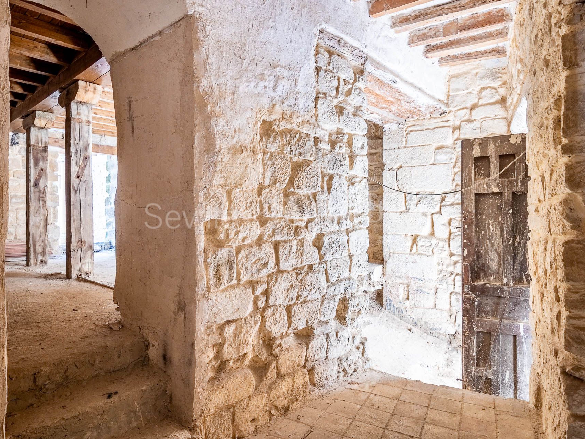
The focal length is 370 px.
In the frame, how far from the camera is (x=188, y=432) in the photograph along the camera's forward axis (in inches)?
62.2

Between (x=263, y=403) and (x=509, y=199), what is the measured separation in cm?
272

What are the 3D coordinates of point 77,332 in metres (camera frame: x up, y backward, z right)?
(-0.58, -1.88, -1.10)

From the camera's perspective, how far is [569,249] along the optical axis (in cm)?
138

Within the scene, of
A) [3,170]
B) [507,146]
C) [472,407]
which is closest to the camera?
[3,170]

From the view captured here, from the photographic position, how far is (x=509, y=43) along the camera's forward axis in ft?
10.3

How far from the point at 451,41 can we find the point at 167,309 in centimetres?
310

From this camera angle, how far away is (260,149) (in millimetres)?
1878

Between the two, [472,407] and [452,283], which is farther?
[452,283]

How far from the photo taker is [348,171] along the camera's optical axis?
8.31ft

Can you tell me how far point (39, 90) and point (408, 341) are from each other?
490 centimetres

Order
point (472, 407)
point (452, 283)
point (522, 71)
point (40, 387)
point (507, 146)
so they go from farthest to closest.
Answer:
point (452, 283) → point (507, 146) → point (522, 71) → point (472, 407) → point (40, 387)

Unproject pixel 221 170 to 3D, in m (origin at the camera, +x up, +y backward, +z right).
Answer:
(0.22, -1.67, -0.32)

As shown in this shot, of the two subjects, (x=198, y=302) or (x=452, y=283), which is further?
(x=452, y=283)

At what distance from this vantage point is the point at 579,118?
4.46 ft

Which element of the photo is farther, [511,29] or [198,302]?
[511,29]

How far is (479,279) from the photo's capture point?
348 centimetres

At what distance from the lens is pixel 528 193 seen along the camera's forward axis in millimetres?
2369

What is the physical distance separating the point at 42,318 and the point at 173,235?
1149 millimetres

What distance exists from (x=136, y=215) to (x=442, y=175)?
323 centimetres

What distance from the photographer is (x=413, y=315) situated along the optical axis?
14.0ft

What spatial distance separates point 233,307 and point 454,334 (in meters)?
3.18

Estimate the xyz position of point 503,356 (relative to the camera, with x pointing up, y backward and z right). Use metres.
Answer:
(-1.19, -3.26, 1.83)
